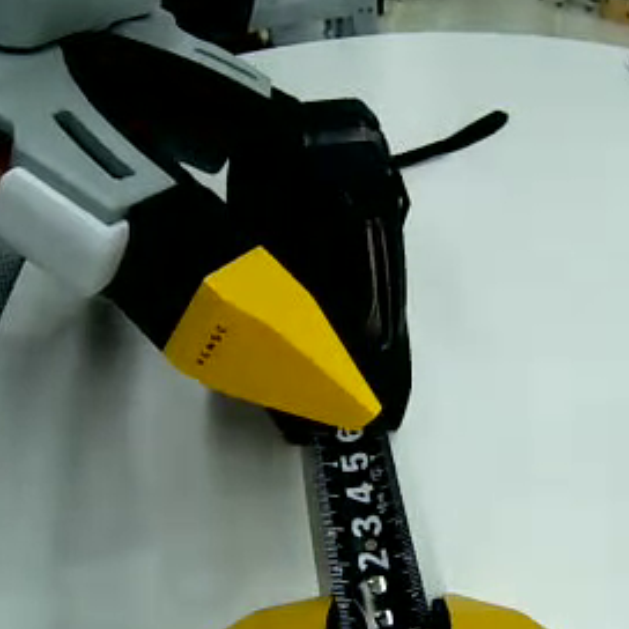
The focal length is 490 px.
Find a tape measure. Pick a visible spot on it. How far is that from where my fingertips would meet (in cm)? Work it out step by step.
Where the fingertips would meet: at (404, 579), depth ≈ 12.5 cm
Tape measure: at (366, 553), depth ≈ 12.5 cm
Ahead = object depth - fingertip depth = 12.5 - 12.5 = 0.0 cm
Right of the fingertips ≈ -1.0 cm
Down from the fingertips ≈ -0.8 cm
Distance = sqrt(ahead^2 + right^2 + down^2) = sqrt(0.0^2 + (-1.0)^2 + (-0.8)^2) = 1.3 cm
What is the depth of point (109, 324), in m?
0.192
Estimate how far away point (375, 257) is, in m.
0.115
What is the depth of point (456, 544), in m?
0.136
